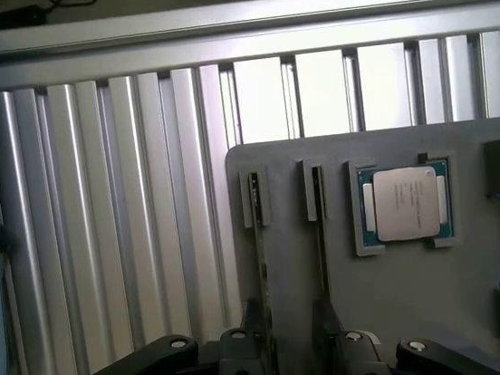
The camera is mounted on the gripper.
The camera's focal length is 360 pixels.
Question: Before I do anything, I need to know how wide the processor chip at [406, 190] is.
A. 6.9 cm
B. 3.8 cm
Answer: B

